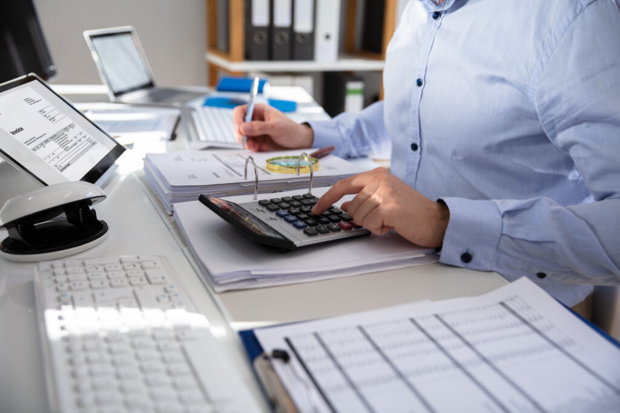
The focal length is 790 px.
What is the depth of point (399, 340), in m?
0.705
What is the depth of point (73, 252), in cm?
83.1
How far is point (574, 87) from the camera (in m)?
0.854
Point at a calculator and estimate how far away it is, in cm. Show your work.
Location: (285, 221)
Edge pixels: (198, 199), (369, 232)
Size in the image = √((369 - 198)² + (232 - 199)²) = 174 px
True size ≈ 18.8 cm
Depth = focal length × true size / size in the image = 790 × 18.8 / 174 = 85.4 cm
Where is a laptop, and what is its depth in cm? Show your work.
Location: (129, 69)
Edge pixels: (86, 31), (181, 105)
Size in the image = √((181 - 86)² + (105 - 31)²) = 120 px
True size ≈ 23.9 cm
Depth = focal length × true size / size in the image = 790 × 23.9 / 120 = 157.3 cm
